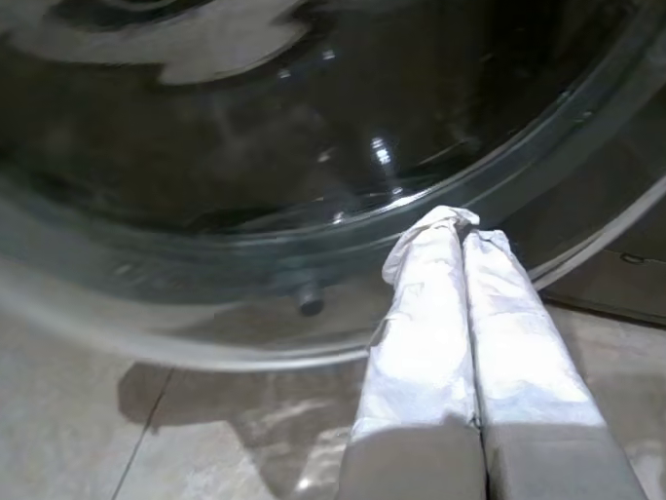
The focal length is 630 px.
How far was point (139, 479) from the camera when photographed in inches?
29.14

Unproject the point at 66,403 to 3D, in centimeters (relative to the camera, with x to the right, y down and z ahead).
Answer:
(-32.0, 18.7, 80.0)

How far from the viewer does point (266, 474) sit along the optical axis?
731 mm

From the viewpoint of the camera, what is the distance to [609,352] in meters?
0.78

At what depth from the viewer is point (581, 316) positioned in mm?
814

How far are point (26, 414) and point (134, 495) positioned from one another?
0.18 metres

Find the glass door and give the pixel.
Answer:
(264, 116)

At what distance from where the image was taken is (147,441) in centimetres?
76.4

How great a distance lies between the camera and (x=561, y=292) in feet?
2.57

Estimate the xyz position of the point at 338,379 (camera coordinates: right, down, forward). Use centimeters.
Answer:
(0.9, 16.2, 78.9)

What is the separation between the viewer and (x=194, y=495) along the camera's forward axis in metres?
0.72

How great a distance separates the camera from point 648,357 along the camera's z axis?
77.3 cm
